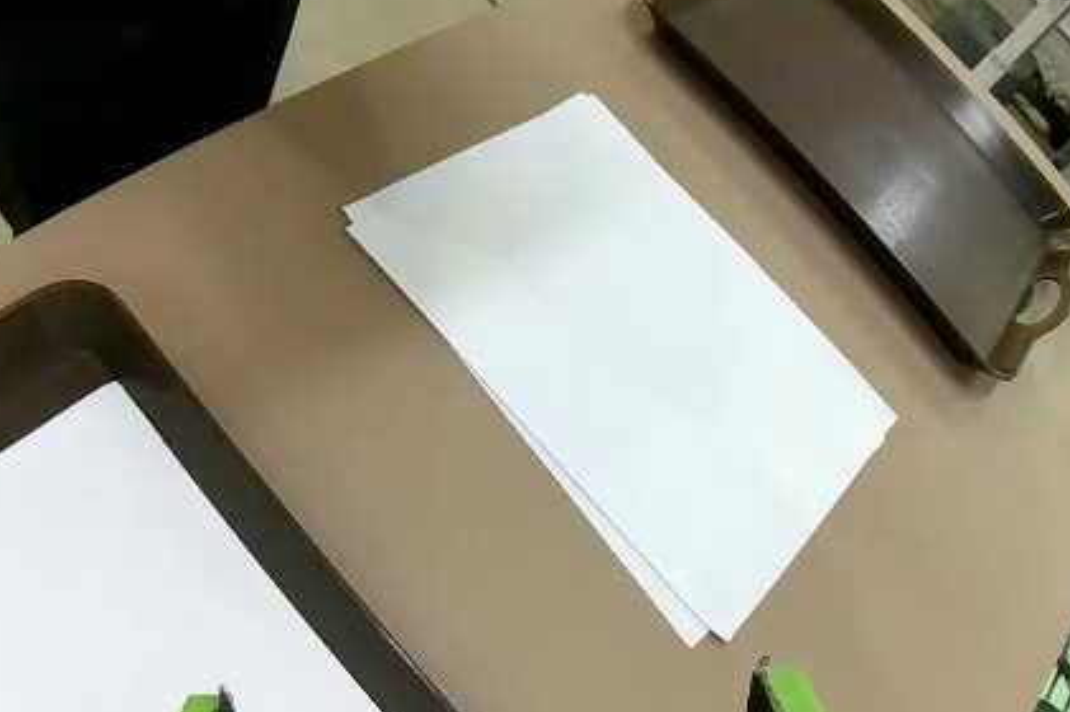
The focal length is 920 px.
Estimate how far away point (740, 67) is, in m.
0.64
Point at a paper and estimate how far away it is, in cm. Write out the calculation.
Position in the image: (710, 420)
Edge pixels: (463, 154), (812, 533)
Size in pixels = √((812 - 463)² + (533 - 154)²) = 515 px
True size ≈ 30.0 cm
Depth = focal length · true size / size in pixels = 920 · 30.0 / 515 = 53.6 cm
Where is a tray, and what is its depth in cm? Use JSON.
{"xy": [812, 57], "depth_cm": 67.6}
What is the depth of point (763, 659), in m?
0.45
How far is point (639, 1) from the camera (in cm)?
64.2
